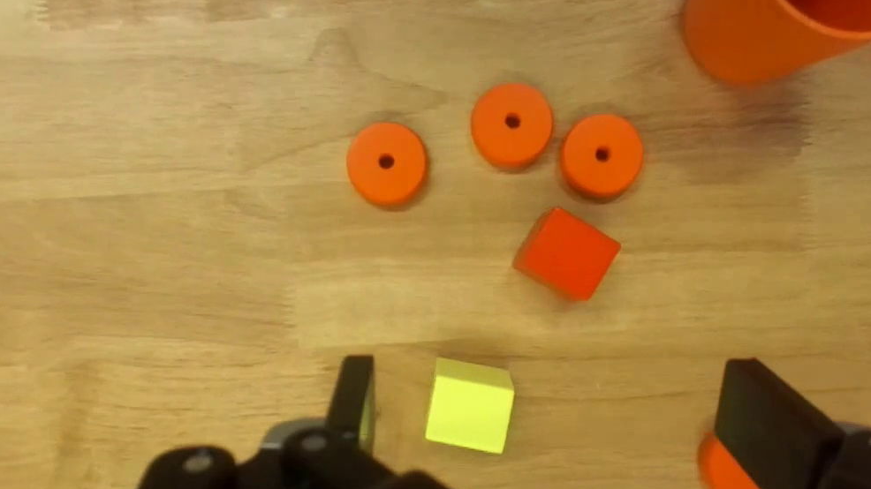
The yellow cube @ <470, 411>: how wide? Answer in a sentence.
I'd estimate 3.5 cm.
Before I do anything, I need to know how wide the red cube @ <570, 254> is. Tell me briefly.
Approximately 3.5 cm.
